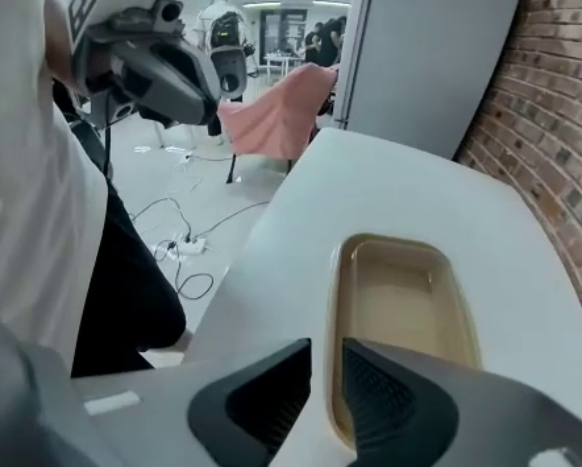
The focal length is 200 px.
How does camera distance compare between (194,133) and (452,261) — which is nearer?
(452,261)

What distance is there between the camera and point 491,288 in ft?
0.574

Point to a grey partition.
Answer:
(423, 29)

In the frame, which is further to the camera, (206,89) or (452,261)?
(452,261)

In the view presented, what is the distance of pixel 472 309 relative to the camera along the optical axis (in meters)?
0.161

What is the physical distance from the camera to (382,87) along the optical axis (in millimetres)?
576

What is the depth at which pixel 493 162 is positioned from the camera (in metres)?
0.457

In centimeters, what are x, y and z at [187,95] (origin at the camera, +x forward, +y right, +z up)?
(13.8, -8.6, 10.8)

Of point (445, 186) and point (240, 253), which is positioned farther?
point (445, 186)

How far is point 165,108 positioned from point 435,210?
38.0 centimetres

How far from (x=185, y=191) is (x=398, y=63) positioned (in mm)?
1534

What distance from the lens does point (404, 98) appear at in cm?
57.1

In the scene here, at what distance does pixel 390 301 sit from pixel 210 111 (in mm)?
239

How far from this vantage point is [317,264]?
217 mm

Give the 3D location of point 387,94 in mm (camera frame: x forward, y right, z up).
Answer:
(584, 328, 515)

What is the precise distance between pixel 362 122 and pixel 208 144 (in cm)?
178.6

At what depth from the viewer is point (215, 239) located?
3.836 ft

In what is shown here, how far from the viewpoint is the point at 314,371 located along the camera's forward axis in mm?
144
